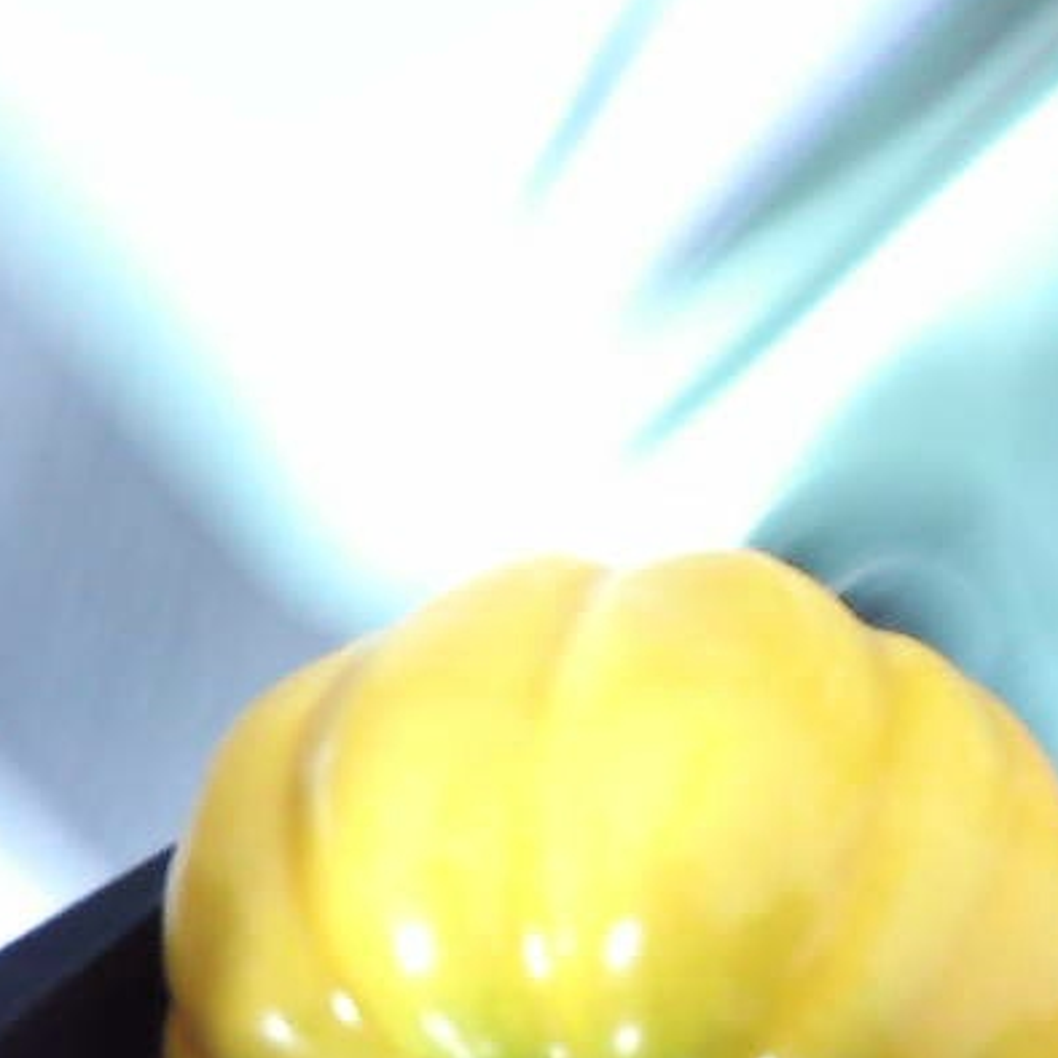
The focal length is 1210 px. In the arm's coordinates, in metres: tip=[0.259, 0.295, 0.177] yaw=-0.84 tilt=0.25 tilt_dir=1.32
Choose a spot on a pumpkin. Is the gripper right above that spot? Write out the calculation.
Pumpkin: pixel (659, 908)
Spot straight below the gripper: (651, 856)
Error right in the picture ≈ 0.006 m
Error up in the picture ≈ 0.015 m (measured in the arm's xy plane; from this camera angle, the point appears below the landing spot)
Picture right, in the arm's axes = (cos(yaw), sin(yaw)) = (cos(-0.84), sin(-0.84)) = (0.667, -0.745)
Picture up, in the arm's axes = (-sin(yaw), cos(yaw)) = (0.745, 0.667)
Move = error right · picture right + error up · picture up = 0.006 · (0.667, -0.745) + 0.015 · (0.745, 0.667) = (0.015, 0.006) m
New position = tip + move = (0.259, 0.295) + (0.015, 0.006) = (0.274, 0.301) m
Length of the move = √(0.015² + 0.006²) = 0.016 m
Lined up (within 0.02 m)? 0.016 < 0.02, so yes
